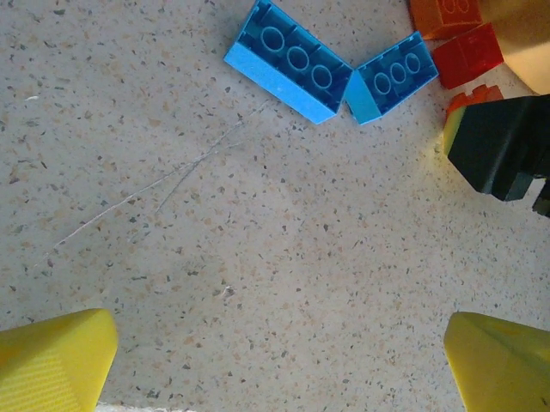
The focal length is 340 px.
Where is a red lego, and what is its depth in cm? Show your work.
Pixel: (473, 53)
Opposite edges: (458, 36), (476, 76)
Size in pixels = √((476 − 458)² + (76 − 36)²) = 44 px
Real size ≈ 3.1 cm
Depth = focal length × real size / size in pixels = 340 × 3.1 / 44 = 24.0 cm
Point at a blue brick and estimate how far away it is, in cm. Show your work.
Pixel: (273, 51)
Opposite edges: (242, 28), (342, 98)
Size in pixels = √((342 − 242)² + (98 − 28)²) = 122 px
Real size ≈ 6.3 cm
Depth = focal length × real size / size in pixels = 340 × 6.3 / 122 = 17.6 cm
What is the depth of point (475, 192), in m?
0.264
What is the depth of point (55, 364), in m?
0.071
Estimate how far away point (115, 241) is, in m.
0.148
